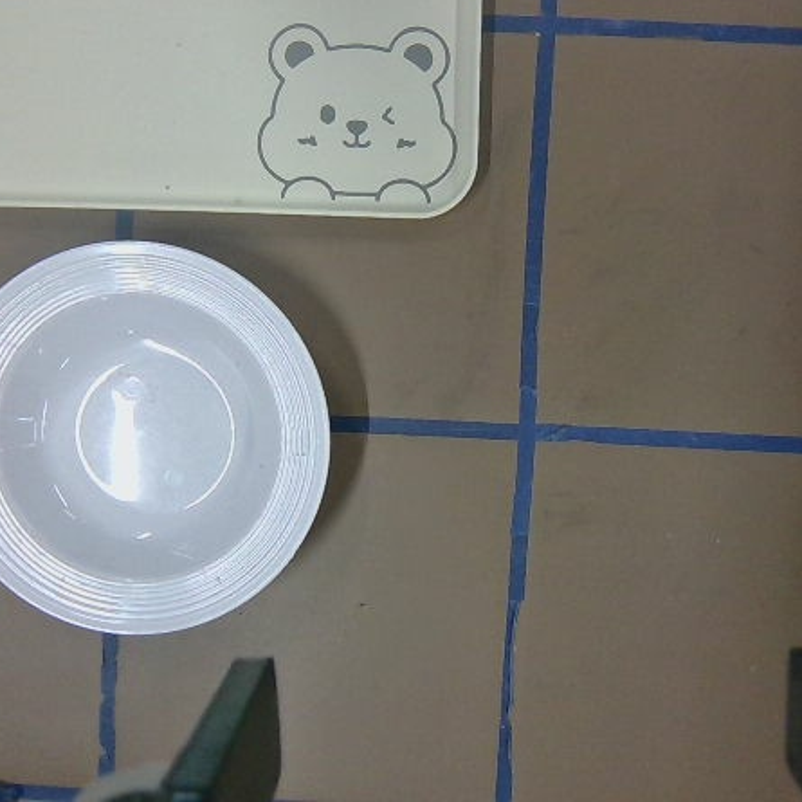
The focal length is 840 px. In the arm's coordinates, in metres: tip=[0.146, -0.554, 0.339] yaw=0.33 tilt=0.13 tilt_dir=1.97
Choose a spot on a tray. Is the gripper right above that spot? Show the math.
Tray: pixel (155, 72)
Spot straight below the gripper: (493, 474)
Offset right in the image ~ -0.193 m
Offset up in the image ~ 0.241 m
Image right, in the arm's axes = (cos(yaw), sin(yaw)) = (cos(0.33), sin(0.33)) = (0.946, 0.324)
Image up, in the arm's axes = (-sin(yaw), cos(yaw)) = (-0.324, 0.946)
Move = offset right * image right + offset up * image up = -0.193 * (0.946, 0.324) + 0.241 * (-0.324, 0.946) = (-0.261, 0.165) m
Goal = tip + move = (0.146, -0.554) + (-0.261, 0.165) = (-0.115, -0.389) m
Distance to move = sqrt((-0.261)**2 + 0.165**2) = 0.309 m
Lined up (within 0.02 m)? 0.309 >= 0.02, so no
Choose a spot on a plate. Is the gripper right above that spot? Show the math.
Plate: pixel (134, 419)
Spot straight below the gripper: (493, 474)
Offset right in the image ~ -0.213 m
Offset up in the image ~ 0.037 m
Image right, in the arm's axes = (cos(yaw), sin(yaw)) = (cos(0.33), sin(0.33)) = (0.946, 0.324)
Image up, in the arm's axes = (-sin(yaw), cos(yaw)) = (-0.324, 0.946)
Move = offset right * image right + offset up * image up = -0.213 * (0.946, 0.324) + 0.037 * (-0.324, 0.946) = (-0.213, -0.034) m
Goal = tip + move = (0.146, -0.554) + (-0.213, -0.034) = (-0.067, -0.588) m
Distance to move = sqrt((-0.213)**2 + (-0.034)**2) = 0.216 m
Lined up (within 0.02 m)? 0.216 >= 0.02, so no
